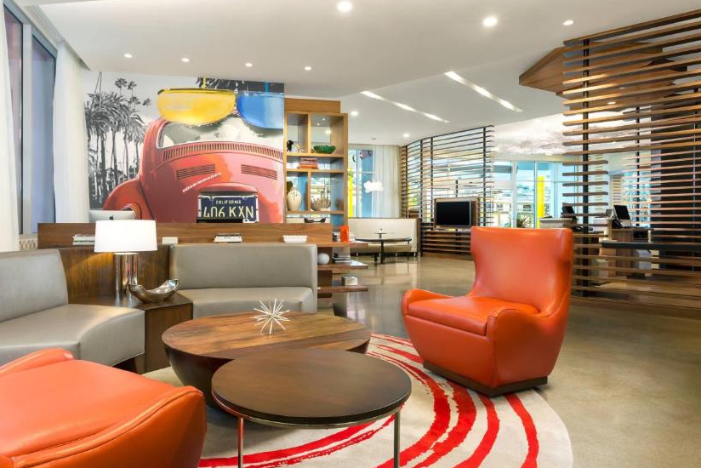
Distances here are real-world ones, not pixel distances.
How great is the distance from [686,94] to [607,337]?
2.71 meters

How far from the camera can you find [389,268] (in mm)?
9475

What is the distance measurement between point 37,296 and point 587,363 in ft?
11.4

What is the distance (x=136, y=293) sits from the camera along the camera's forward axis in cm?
305

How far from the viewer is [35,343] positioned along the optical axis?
2.15 metres

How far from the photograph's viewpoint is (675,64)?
4.76 metres

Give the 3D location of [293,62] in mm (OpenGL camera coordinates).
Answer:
(-724, 2156, -6127)

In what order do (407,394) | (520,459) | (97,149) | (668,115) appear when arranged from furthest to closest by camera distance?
(97,149) → (668,115) → (520,459) → (407,394)

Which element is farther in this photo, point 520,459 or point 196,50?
point 196,50

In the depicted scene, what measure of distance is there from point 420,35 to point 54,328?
449cm

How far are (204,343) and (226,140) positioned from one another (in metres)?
5.01

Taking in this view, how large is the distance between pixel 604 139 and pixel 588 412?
12.1 ft

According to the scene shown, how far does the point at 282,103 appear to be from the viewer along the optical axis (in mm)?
7040

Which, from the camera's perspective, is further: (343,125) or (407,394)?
(343,125)

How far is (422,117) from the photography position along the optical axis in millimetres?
10319

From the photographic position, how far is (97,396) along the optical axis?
1319 mm

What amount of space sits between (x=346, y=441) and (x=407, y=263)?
28.1 ft

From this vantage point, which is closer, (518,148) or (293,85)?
(293,85)

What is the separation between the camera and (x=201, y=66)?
6.24 meters

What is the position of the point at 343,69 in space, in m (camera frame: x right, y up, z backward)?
(-0.10, 2.17, -6.43)

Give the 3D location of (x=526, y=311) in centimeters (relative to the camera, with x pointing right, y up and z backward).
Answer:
(102, -45, -282)

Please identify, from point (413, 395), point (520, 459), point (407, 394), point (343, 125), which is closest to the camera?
point (407, 394)

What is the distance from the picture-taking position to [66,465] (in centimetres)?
102
